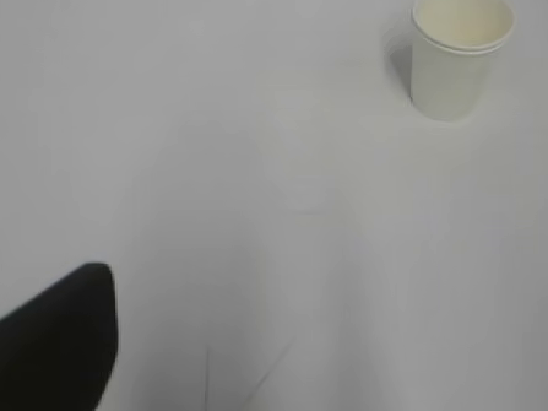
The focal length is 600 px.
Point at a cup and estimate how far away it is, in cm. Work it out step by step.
Pixel: (464, 21)
Edge pixels: (415, 30), (489, 67)
Apparent size = √((489 − 415)² + (67 − 30)²) = 83 px
True size ≈ 5.8 cm
Distance = focal length × true size / apparent size = 600 × 5.8 / 83 = 41.9 cm
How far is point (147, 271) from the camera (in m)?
0.375
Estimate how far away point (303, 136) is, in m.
0.452
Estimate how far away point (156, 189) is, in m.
0.417
